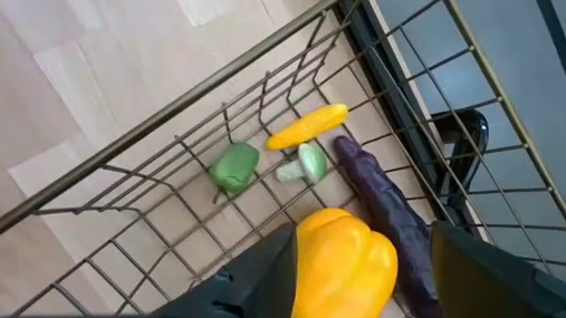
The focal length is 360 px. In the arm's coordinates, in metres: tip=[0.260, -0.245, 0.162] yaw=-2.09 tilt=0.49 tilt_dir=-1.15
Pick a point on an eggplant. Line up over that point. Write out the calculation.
Eggplant: pixel (399, 223)
Spot straight below the gripper: (270, 212)
Offset right in the picture ≈ 0.085 m
Offset up in the picture ≈ -0.006 m
Picture right, in the arm's axes = (cos(yaw), sin(yaw)) = (cos(-2.09), sin(-2.09)) = (-0.496, -0.868)
Picture up, in the arm's axes = (-sin(yaw), cos(yaw)) = (0.868, -0.496)
Move = offset right × picture right + offset up × picture up = 0.085 × (-0.496, -0.868) + (-0.006) × (0.868, -0.496) = (-0.047, -0.071) m
Goal = tip + move = (0.260, -0.245) + (-0.047, -0.071) = (0.213, -0.316) m
Distance to move = √((-0.047)² + (-0.071)²) = 0.085 m
Already lined up (within 0.02 m)? 0.085 ≥ 0.02, so no
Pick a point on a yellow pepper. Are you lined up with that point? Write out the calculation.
Yellow pepper: pixel (346, 269)
Spot straight below the gripper: (270, 212)
Offset right in the picture ≈ 0.034 m
Offset up in the picture ≈ -0.030 m
Picture right, in the arm's axes = (cos(yaw), sin(yaw)) = (cos(-2.09), sin(-2.09)) = (-0.496, -0.868)
Picture up, in the arm's axes = (-sin(yaw), cos(yaw)) = (0.868, -0.496)
Move = offset right × picture right + offset up × picture up = 0.034 × (-0.496, -0.868) + (-0.030) × (0.868, -0.496) = (-0.043, -0.015) m
Goal = tip + move = (0.260, -0.245) + (-0.043, -0.015) = (0.217, -0.260) m
Distance to move = √((-0.043)² + (-0.015)²) = 0.046 m
Lined up (within 0.02 m)? 0.046 ≥ 0.02, so no
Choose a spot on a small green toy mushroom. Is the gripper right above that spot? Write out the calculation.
Small green toy mushroom: pixel (309, 167)
Spot straight below the gripper: (270, 212)
Offset right in the picture ≈ 0.023 m
Offset up in the picture ≈ 0.033 m
Picture right, in the arm's axes = (cos(yaw), sin(yaw)) = (cos(-2.09), sin(-2.09)) = (-0.496, -0.868)
Picture up, in the arm's axes = (-sin(yaw), cos(yaw)) = (0.868, -0.496)
Move = offset right × picture right + offset up × picture up = 0.023 × (-0.496, -0.868) + 0.033 × (0.868, -0.496) = (0.017, -0.036) m
Goal = tip + move = (0.260, -0.245) + (0.017, -0.036) = (0.277, -0.281) m
Distance to move = √(0.017² + (-0.036)²) = 0.040 m
Lined up (within 0.02 m)? 0.040 ≥ 0.02, so no
